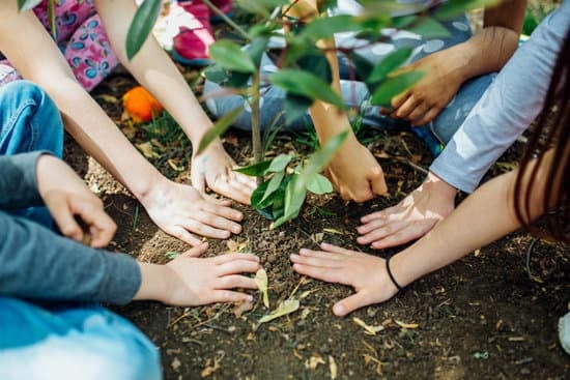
Tell me the distance from the camera to the green leaf at pixel (306, 177). Report lengths in m.
=> Approx. 0.99 m
how far away is the surface at (412, 165) from the green leaf at pixel (306, 177)
Report lengths in m.
=> Approx. 0.51 m
Farther one, the surface at (65, 202) or the surface at (412, 165)?
=> The surface at (412, 165)
The surface at (65, 202) from the surface at (440, 257), distance in m?
=> Approx. 0.48 m
Report the depth value at the surface at (131, 180). Report lengths in m.
=> Approx. 1.38 m
Could you estimate how far the surface at (440, 257) is from the camera in m?
=> Approx. 1.22 m
